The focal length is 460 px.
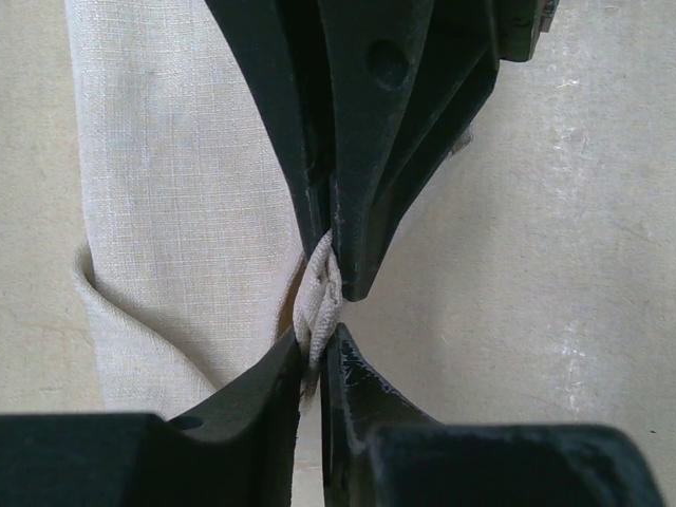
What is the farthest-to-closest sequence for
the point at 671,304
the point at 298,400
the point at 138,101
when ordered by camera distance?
the point at 138,101
the point at 671,304
the point at 298,400

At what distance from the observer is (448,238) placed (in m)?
0.177

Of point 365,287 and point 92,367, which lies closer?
point 365,287

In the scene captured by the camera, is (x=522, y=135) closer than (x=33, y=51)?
Yes

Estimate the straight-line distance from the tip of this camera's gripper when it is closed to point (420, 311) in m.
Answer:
0.050

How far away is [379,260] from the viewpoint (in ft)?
0.462

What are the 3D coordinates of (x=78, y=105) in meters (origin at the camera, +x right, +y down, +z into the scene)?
(-0.112, -0.064, 0.197)

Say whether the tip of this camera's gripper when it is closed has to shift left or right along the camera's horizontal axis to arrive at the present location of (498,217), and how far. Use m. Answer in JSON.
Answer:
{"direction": "right", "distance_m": 0.068}

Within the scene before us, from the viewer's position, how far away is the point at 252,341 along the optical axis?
18.7 cm

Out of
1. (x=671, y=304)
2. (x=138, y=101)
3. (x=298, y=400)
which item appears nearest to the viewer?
(x=298, y=400)

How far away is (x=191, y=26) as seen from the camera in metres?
0.188

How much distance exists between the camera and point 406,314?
179 millimetres

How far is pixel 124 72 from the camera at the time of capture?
19.3cm

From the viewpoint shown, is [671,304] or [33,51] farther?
[33,51]

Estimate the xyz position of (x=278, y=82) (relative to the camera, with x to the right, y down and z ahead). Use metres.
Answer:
(-0.012, -0.035, 0.093)

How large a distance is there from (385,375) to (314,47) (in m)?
0.129

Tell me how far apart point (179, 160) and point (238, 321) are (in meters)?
0.072

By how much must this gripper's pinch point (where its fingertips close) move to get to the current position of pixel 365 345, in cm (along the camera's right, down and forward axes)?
(1.8, 1.0, 3.3)

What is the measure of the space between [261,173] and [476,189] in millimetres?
86

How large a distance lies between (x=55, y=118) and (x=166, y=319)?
10.2 cm

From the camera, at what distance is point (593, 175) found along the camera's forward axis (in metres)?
0.171

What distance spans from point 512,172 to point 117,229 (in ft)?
0.541

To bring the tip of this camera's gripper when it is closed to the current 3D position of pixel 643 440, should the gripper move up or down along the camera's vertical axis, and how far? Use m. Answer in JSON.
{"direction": "down", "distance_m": 0.044}

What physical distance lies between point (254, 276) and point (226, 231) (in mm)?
22

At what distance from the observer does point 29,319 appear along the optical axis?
0.201m

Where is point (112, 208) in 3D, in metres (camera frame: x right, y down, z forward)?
(-0.097, -0.019, 0.196)

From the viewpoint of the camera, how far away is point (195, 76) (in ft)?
0.623
